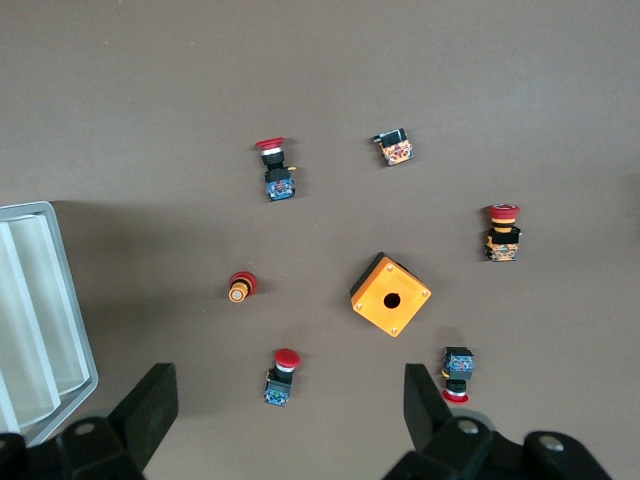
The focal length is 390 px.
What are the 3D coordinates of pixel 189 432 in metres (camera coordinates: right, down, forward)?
(-0.213, 0.301, 0.615)

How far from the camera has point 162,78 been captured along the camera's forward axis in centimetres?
50.3

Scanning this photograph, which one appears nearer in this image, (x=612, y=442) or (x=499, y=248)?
(x=499, y=248)

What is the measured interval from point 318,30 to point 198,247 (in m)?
0.332

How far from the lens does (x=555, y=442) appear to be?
0.097 metres

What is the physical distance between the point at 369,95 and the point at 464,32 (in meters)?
0.143

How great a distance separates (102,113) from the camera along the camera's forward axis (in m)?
0.512

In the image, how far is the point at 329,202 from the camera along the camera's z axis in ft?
1.765

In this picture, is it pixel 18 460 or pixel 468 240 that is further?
pixel 468 240

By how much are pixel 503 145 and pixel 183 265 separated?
0.477 m

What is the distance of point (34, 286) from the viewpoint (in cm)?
49.5

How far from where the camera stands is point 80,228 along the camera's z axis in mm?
545

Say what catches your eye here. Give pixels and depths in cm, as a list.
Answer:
- red-capped push button (281, 377): 56.8 cm

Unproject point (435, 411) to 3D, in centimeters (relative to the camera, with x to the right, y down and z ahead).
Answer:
(3.4, 5.0, 11.6)

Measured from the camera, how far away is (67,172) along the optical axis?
0.528 meters

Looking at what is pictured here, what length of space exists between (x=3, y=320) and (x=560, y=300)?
28.96 inches

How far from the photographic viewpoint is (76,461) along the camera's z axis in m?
0.092

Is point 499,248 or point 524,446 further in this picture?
point 499,248
